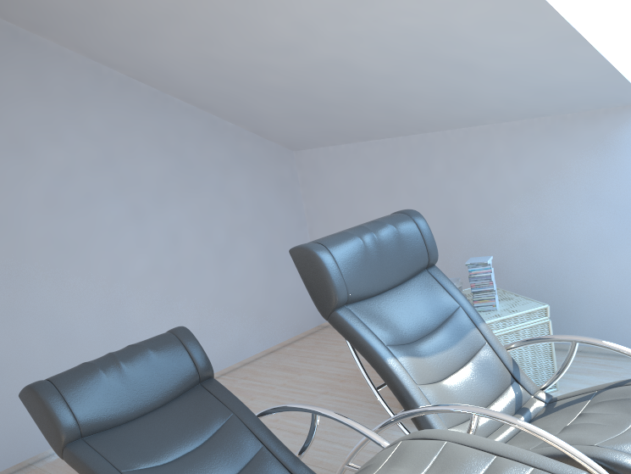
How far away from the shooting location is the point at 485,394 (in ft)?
10.3

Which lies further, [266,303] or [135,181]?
[266,303]

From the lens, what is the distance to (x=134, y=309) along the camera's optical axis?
5.11m

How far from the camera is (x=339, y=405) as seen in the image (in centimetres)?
460

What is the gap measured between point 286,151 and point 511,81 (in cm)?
237

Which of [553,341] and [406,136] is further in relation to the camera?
[406,136]

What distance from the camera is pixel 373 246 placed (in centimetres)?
323

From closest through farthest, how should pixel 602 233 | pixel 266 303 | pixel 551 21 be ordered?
pixel 551 21 → pixel 602 233 → pixel 266 303

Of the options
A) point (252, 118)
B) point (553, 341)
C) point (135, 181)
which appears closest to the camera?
point (553, 341)

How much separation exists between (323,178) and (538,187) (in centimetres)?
187

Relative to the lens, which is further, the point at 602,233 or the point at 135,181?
the point at 135,181

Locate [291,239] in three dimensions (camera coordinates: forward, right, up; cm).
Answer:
(613, -19, -2)

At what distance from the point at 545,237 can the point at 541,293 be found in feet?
1.27

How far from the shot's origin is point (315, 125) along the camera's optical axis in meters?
5.42

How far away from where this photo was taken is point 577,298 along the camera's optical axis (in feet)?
15.3

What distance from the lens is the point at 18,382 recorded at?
456 cm

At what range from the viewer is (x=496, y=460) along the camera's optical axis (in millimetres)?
2129

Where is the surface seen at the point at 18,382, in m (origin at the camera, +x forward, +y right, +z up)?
(4.56, -1.79, -0.88)

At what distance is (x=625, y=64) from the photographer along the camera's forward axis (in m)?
3.84

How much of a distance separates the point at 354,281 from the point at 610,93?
1982 mm

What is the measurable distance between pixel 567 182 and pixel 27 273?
332 centimetres

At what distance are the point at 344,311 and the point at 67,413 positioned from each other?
44.4 inches

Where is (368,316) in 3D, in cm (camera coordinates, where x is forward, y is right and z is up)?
(309, 22, -33)
